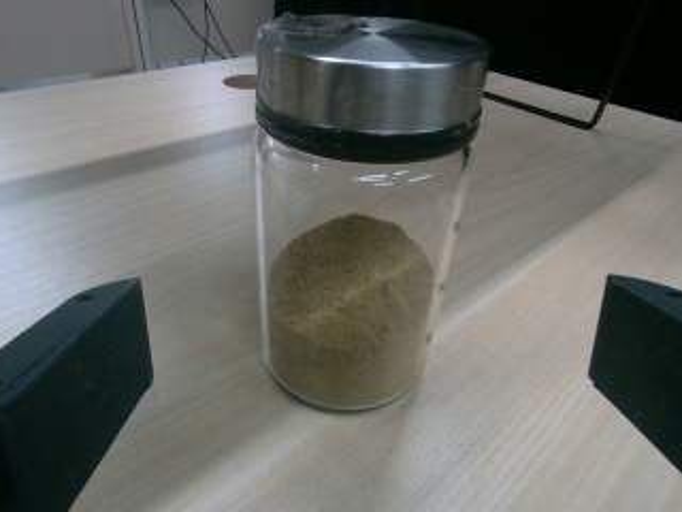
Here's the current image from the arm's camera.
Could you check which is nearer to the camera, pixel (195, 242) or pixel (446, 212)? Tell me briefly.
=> It looks like pixel (446, 212) is nearer.
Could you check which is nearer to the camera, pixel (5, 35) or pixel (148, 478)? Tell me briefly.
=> It looks like pixel (148, 478) is nearer.
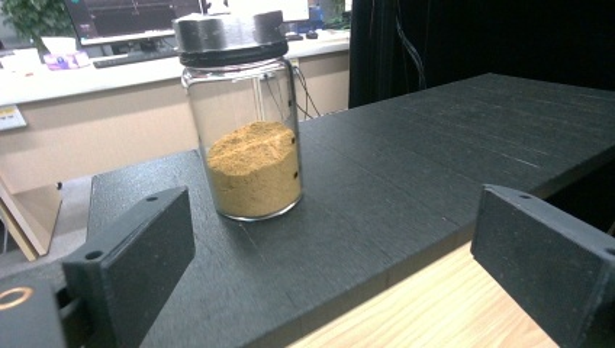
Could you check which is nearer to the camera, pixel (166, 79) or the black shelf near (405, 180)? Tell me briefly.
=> It looks like the black shelf near (405, 180) is nearer.
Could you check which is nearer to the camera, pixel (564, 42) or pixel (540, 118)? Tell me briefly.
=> It looks like pixel (540, 118) is nearer.
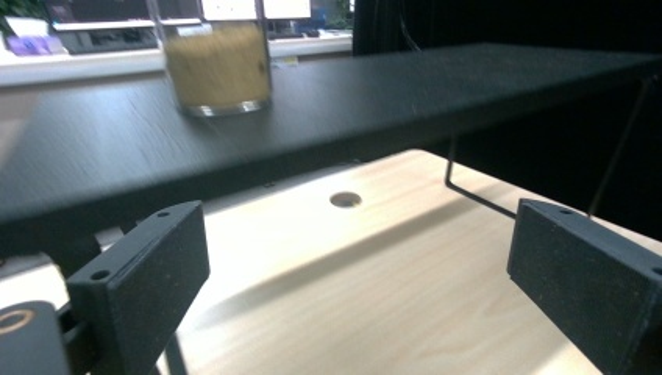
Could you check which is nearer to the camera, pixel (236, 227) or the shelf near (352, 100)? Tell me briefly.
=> It looks like the shelf near (352, 100) is nearer.
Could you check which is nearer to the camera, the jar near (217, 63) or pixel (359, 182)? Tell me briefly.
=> It looks like the jar near (217, 63) is nearer.
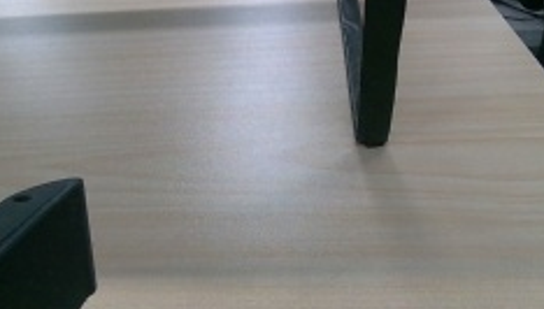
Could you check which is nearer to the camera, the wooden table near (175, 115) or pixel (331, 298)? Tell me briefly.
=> It looks like pixel (331, 298) is nearer.
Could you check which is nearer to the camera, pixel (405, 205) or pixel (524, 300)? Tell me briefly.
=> It looks like pixel (524, 300) is nearer.
